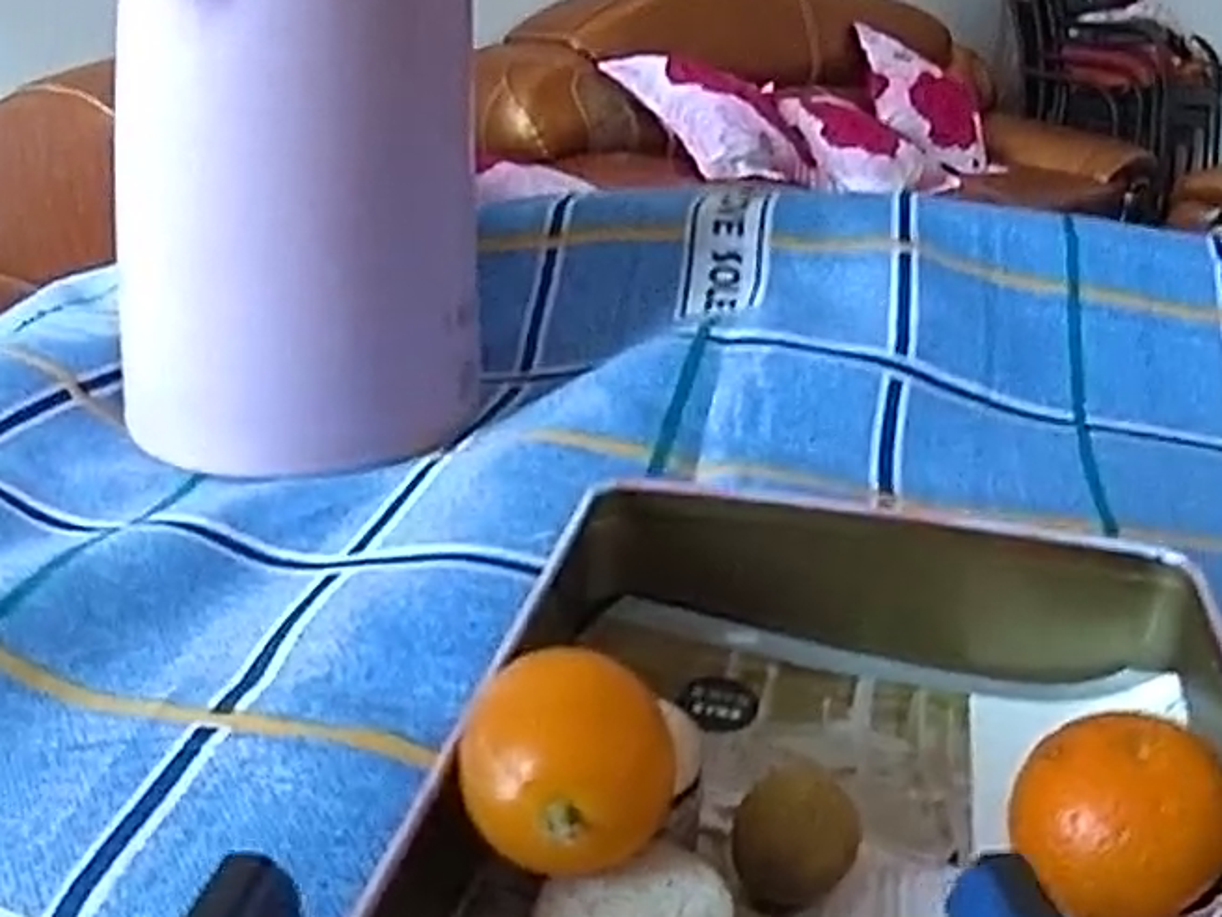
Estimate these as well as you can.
Query: How wide must the gripper open to fit around the orange at column 567, row 757?
Result: Roughly 3.5 centimetres
Query: I want to know how far the tin at column 848, row 524 is from the camera.
Result: Roughly 26.6 centimetres
